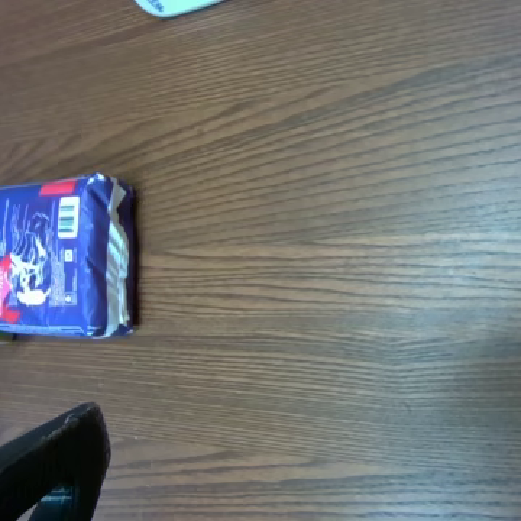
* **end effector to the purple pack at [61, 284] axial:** 25.9 cm
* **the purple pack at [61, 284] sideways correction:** left by 21.9 cm
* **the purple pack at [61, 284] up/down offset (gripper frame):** down by 10.4 cm
